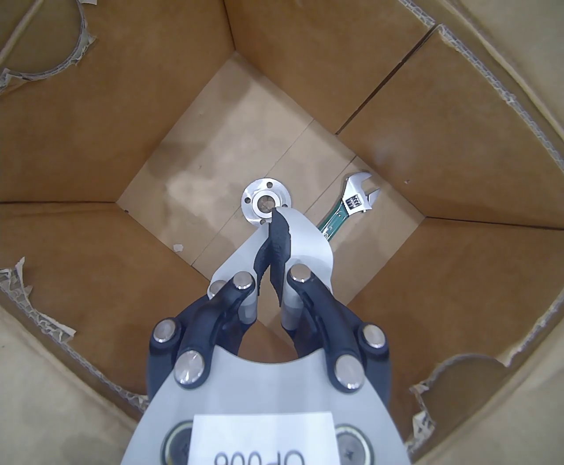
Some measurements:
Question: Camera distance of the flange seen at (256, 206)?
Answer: 236 mm

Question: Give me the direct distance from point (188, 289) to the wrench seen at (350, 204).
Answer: 192 mm

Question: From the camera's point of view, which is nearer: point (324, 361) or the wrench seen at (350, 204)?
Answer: point (324, 361)

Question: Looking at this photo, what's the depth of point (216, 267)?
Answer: 252 mm

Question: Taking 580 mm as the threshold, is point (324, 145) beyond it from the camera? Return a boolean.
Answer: false

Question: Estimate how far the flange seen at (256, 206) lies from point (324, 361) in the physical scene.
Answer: 188 mm

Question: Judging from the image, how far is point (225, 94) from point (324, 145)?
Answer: 124 mm

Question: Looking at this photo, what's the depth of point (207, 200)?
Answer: 244 mm

